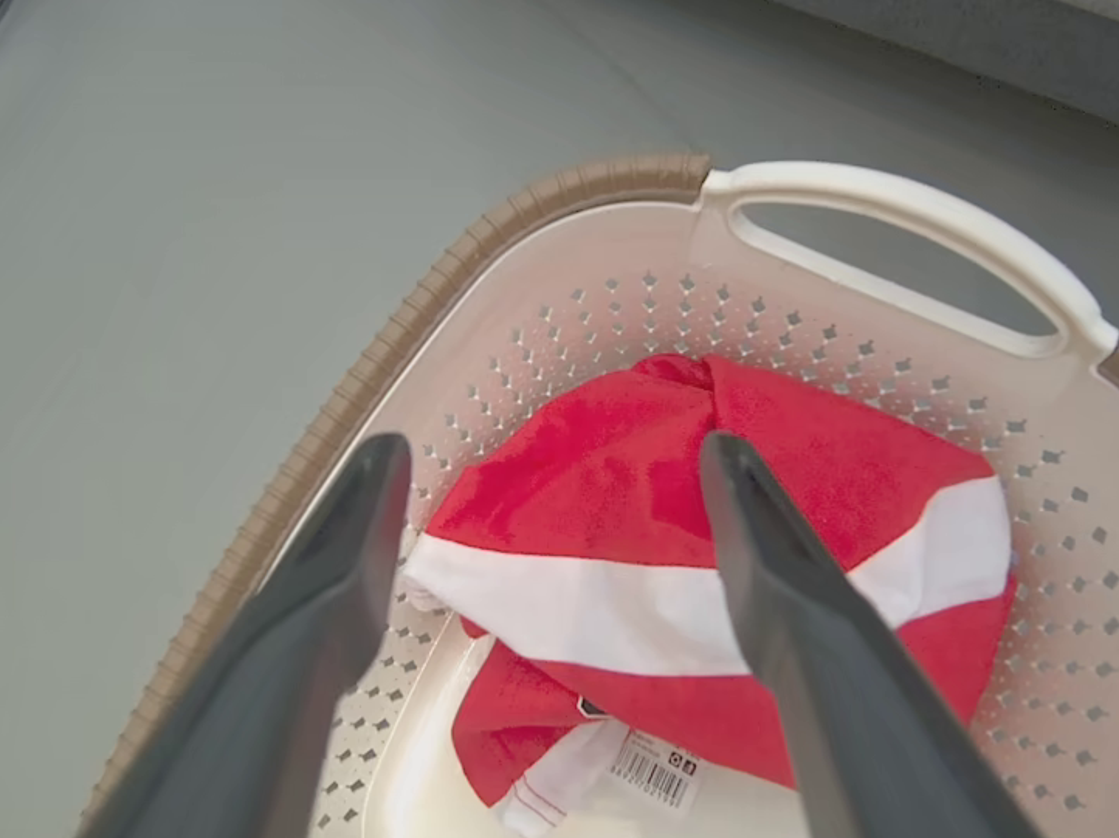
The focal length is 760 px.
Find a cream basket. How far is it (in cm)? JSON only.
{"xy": [617, 267], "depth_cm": 25.5}
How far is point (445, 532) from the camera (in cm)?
27.1
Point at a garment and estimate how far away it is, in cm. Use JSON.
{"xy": [561, 553], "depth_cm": 26.2}
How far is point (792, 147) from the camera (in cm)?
40.2
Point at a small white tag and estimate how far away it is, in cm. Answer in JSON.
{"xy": [659, 770], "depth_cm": 30.2}
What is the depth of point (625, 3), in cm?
44.3
